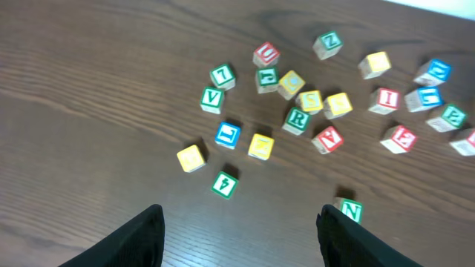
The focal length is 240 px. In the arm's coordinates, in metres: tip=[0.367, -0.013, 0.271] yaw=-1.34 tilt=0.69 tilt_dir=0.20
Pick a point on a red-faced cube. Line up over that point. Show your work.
Red-faced cube: at (327, 141)
Where the gripper would land: (232, 198)
Gap right in the image ≈ 0.137 m
Gap up in the image ≈ 0.084 m
Image right, in the arm's axes = (cos(yaw), sin(yaw)) = (cos(-1.34), sin(-1.34)) = (0.229, -0.973)
Image up, in the arm's axes = (-sin(yaw), cos(yaw)) = (0.973, 0.229)
Move = gap right × image right + gap up × image up = 0.137 × (0.229, -0.973) + 0.084 × (0.973, 0.229) = (0.113, -0.114) m
Target = tip + move = (0.367, -0.013) + (0.113, -0.114) = (0.480, -0.127) m
Length of the move = √(0.113² + (-0.114)²) = 0.161 m
Lined up before the move (within 0.02 m)? 0.161 ≥ 0.02, so no
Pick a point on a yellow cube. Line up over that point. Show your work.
Yellow cube: at (190, 156)
Where the gripper would land: (232, 198)
Gap right in the image ≈ -0.062 m
Gap up in the image ≈ 0.058 m
Image right, in the arm's axes = (cos(yaw), sin(yaw)) = (cos(-1.34), sin(-1.34)) = (0.229, -0.973)
Image up, in the arm's axes = (-sin(yaw), cos(yaw)) = (0.973, 0.229)
Move = gap right × image right + gap up × image up = -0.062 × (0.229, -0.973) + 0.058 × (0.973, 0.229) = (0.042, 0.074) m
Target = tip + move = (0.367, -0.013) + (0.042, 0.074) = (0.409, 0.061) m
Length of the move = √(0.042² + 0.074²) = 0.085 m
Lined up before the move (within 0.02 m)? 0.085 ≥ 0.02, so no
